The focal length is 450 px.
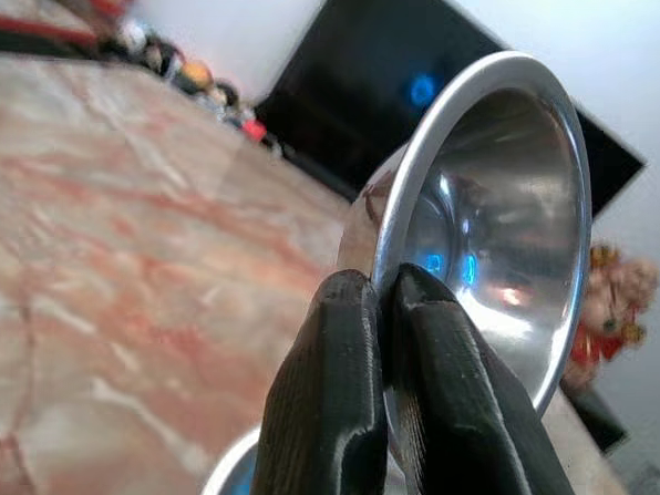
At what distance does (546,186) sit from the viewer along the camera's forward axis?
161 millimetres

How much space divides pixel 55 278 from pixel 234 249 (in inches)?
8.63

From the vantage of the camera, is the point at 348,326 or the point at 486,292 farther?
the point at 486,292

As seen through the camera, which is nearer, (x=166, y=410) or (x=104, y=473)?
(x=104, y=473)

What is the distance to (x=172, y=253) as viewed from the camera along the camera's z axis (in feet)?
1.41

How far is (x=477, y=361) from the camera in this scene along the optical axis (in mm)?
64

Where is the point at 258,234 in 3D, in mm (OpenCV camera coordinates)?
(-94, -16, 598)

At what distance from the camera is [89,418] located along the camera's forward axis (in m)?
0.24

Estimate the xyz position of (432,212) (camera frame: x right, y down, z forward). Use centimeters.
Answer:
(3.6, -1.2, 15.9)

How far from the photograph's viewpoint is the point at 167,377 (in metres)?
0.29

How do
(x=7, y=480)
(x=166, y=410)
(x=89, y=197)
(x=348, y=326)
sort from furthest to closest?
(x=89, y=197)
(x=166, y=410)
(x=7, y=480)
(x=348, y=326)

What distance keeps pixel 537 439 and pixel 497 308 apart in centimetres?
12.0

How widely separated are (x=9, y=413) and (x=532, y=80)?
25.8 cm

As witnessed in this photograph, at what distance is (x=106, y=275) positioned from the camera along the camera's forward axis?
34.5cm

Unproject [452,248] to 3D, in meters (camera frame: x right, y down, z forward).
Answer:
(0.047, 0.001, 0.171)

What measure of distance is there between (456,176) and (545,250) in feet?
0.15

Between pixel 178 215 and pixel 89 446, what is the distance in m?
0.32

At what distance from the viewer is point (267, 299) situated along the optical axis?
0.46 m

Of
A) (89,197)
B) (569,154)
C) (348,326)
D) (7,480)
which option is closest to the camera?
(348,326)

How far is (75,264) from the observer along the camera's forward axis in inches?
13.14

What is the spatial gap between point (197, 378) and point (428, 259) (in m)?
0.21

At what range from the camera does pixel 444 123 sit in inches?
3.75
